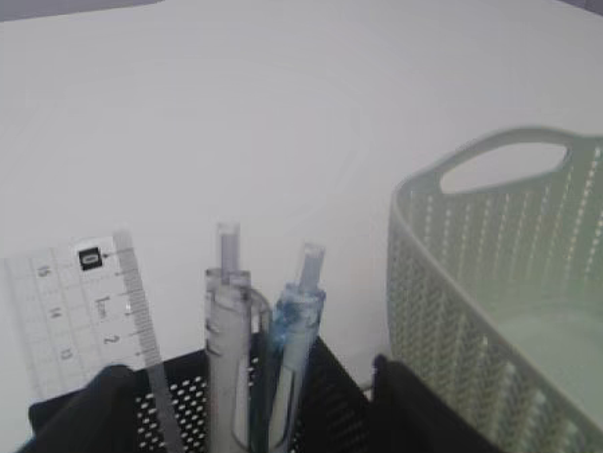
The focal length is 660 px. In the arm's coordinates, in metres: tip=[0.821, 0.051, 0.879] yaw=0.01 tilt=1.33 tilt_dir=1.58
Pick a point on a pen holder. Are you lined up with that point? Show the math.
Pen holder: pixel (335, 405)
Going straight down, the gripper lands: below the image
Error right in the image ≈ 0.021 m
Error up in the image ≈ 0.029 m
Image right, in the arm's axes = (cos(yaw), sin(yaw)) = (cos(0.01), sin(0.01)) = (1.000, 0.010)
Image up, in the arm's axes = (-sin(yaw), cos(yaw)) = (-0.010, 1.000)
Move = error right × image right + error up × image up = 0.021 × (1.000, 0.010) + 0.029 × (-0.010, 1.000) = (0.021, 0.029) m
New position = tip + move = (0.821, 0.051) + (0.021, 0.029) = (0.842, 0.080) m
Length of the move = √(0.021² + 0.029²) = 0.036 m
Lined up (within 0.02 m)? 0.036 ≥ 0.02, so no
